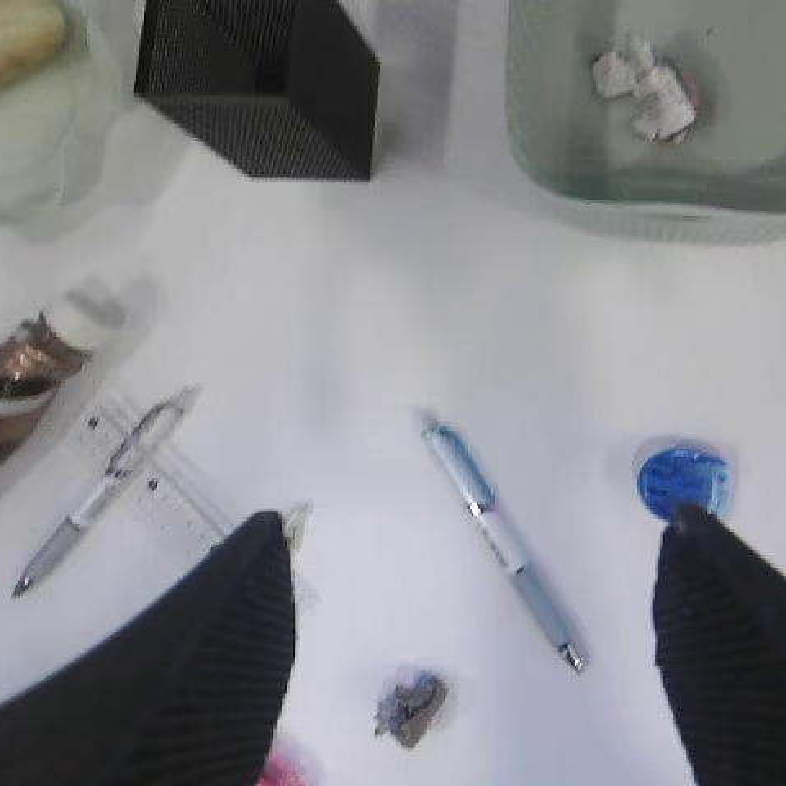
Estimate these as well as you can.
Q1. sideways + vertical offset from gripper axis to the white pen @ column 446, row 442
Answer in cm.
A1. To line the gripper up with the white pen @ column 446, row 442 in its own frame, it should move 0.7 centimetres left and 13.2 centimetres down.

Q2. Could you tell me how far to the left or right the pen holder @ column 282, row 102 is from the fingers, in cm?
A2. The horizontal offset in the image from the tool tip to the pen holder @ column 282, row 102 is 7.3 centimetres left.

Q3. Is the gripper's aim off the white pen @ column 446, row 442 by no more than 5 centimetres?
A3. no

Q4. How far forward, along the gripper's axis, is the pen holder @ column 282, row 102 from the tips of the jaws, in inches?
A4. Looking down the gripper's axis, the fingertips are behind the pen holder @ column 282, row 102 by 10.1 inches.

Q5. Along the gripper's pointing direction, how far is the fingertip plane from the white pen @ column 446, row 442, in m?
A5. The remaining forward travel before the fingers are even with the white pen @ column 446, row 442 is 0.252 metres.

